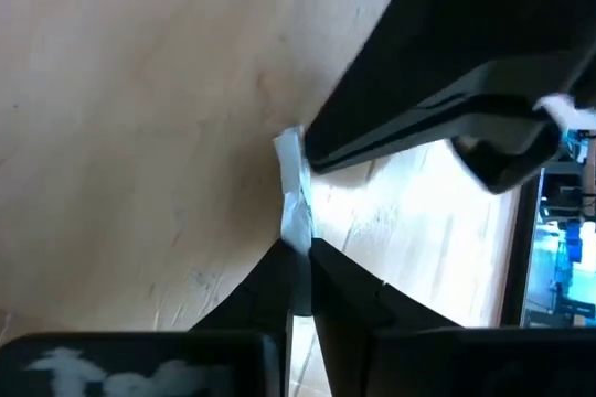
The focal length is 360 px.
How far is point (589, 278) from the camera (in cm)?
298.3
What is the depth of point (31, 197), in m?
0.07
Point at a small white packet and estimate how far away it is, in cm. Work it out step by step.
Pixel: (296, 220)
Endpoints: (290, 127), (299, 252)
Size in pixels = sqrt((299 - 290)^2 + (252 - 127)^2) = 125 px
Physical size: about 3.6 cm
Depth = focal length * physical size / size in pixels = 360 * 3.6 / 125 = 10.4 cm
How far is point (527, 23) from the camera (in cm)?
8.8
